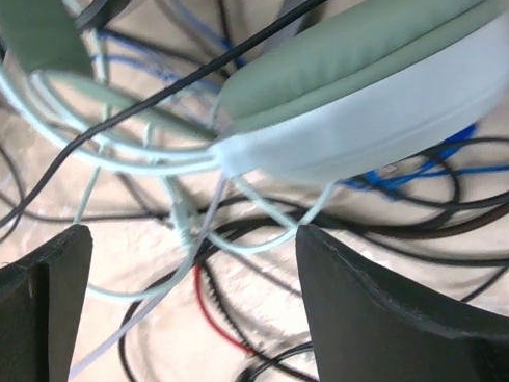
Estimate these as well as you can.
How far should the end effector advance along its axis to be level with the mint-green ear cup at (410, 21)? 3.6 cm
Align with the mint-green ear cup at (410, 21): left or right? Right
